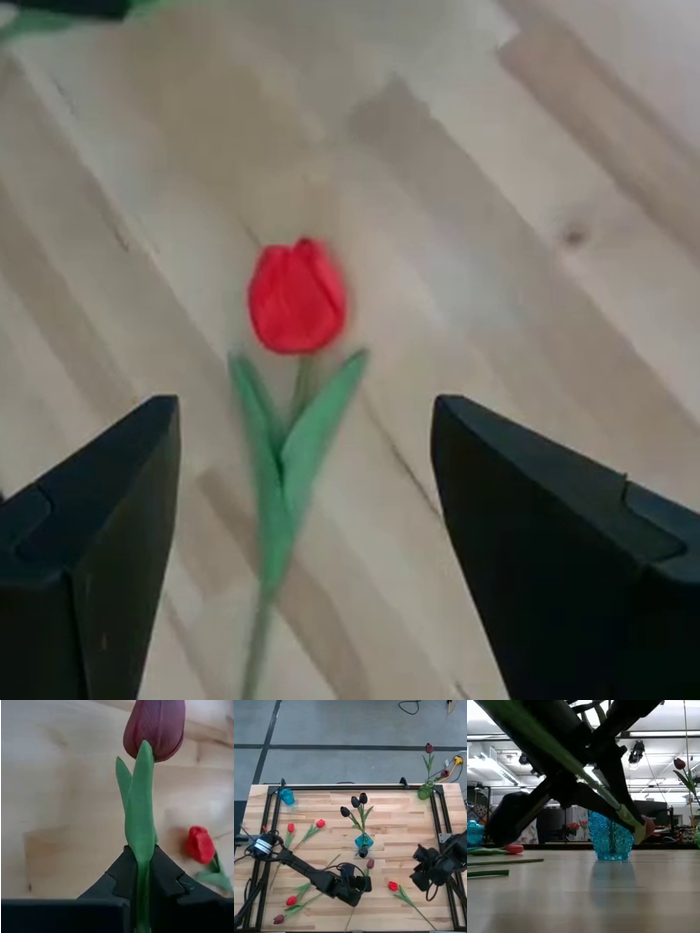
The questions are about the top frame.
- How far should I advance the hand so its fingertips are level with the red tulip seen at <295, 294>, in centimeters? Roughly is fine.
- 16 centimeters
